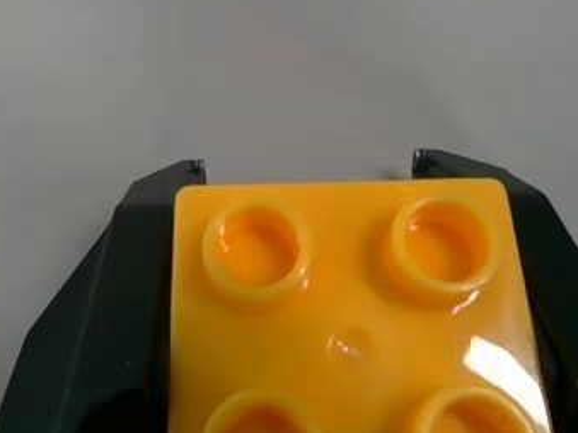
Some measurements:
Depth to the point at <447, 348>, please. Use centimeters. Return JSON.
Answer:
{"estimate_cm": 6.5}
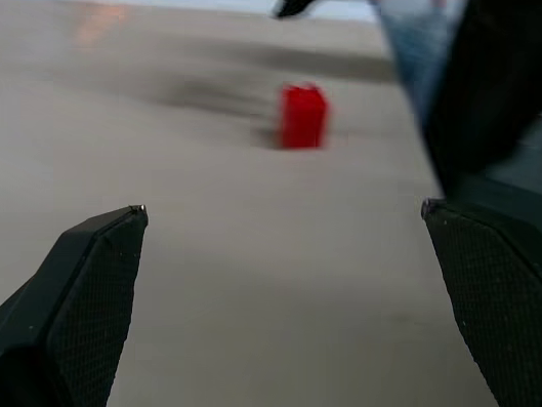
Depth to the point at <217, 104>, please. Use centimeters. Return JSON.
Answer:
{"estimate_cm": 35.8}
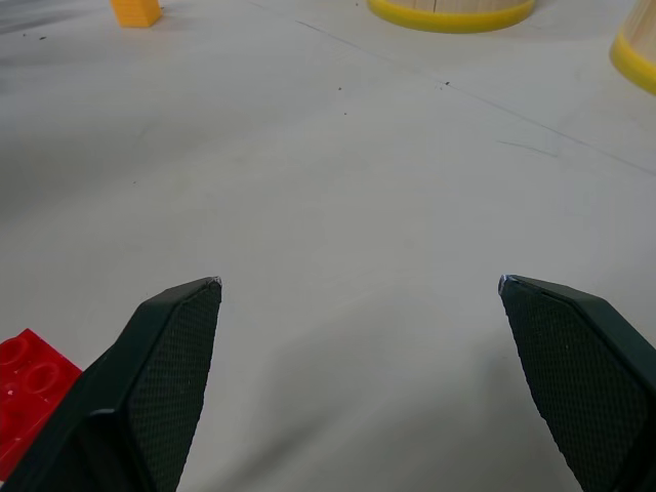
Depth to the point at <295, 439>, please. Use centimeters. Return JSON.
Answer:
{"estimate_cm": 11.7}
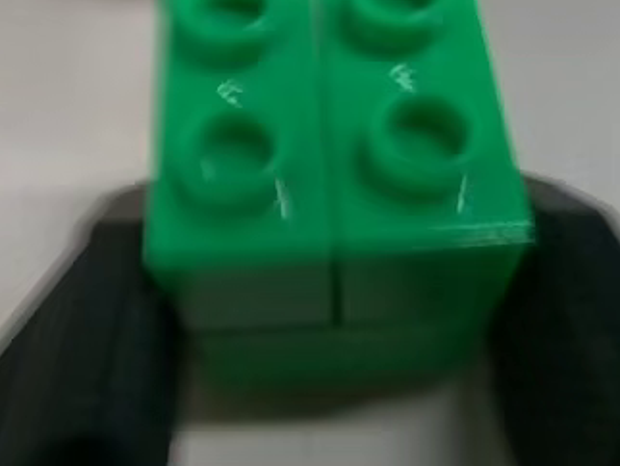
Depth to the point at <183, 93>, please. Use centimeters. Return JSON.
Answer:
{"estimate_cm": 7.5}
